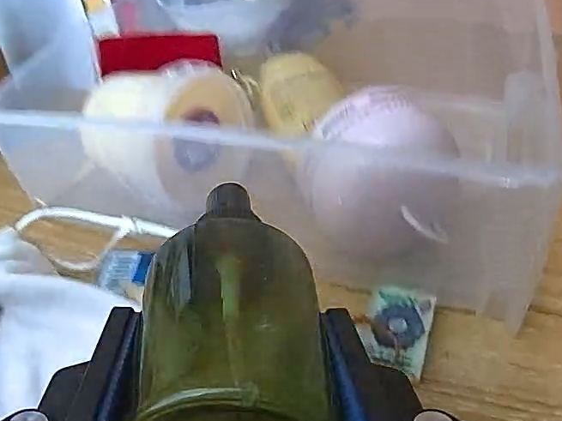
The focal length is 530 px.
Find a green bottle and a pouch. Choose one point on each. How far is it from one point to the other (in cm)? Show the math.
Green bottle: pixel (234, 277), depth: about 10.8 cm
Pouch: pixel (11, 311), depth: about 17.8 cm
Offset in the image plane: about 8.3 cm
Depth offset = 17.8 - 10.8 = 7.0 cm
Straight-line distance = sqrt(offset in the image plane^2 + depth offset^2) = sqrt(8.3^2 + 7.0^2) = 10.9 cm
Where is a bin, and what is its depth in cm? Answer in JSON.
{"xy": [526, 225], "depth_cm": 14.1}
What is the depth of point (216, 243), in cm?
11.6
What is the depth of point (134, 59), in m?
0.313
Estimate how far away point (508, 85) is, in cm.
26.6
